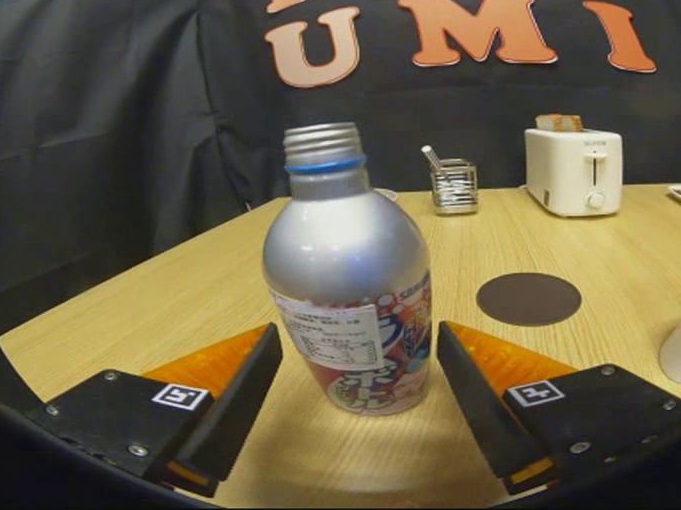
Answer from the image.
Suppose the image is rotated 180 degrees. Which of the white toaster or the silver aluminium bottle seen at [348, 263] would end up nearer the bottom edge?
a. the white toaster
b. the silver aluminium bottle
a

First claim: the silver aluminium bottle seen at [348, 263] is closer to the camera than the white toaster. Second claim: the white toaster is closer to the camera than the silver aluminium bottle seen at [348, 263]. Which should be rejected, the first claim or the second claim?
a. the first claim
b. the second claim
b

To centre the round dark brown coaster seen at [528, 298] in a zoomed-in view, which direction should the view window pan, left or right?
a. left
b. right
b

Would the camera flash's light be stronger by the time it reached the white toaster than at the silver aluminium bottle seen at [348, 263]?
a. yes
b. no
b

If you traced a finger across the picture starting from its left side, would it hit the silver aluminium bottle seen at [348, 263] after the white toaster?
a. yes
b. no
b

If something were placed exactly halfway between the silver aluminium bottle seen at [348, 263] and the white toaster, would it appear to the right of the silver aluminium bottle seen at [348, 263]?
a. no
b. yes
b

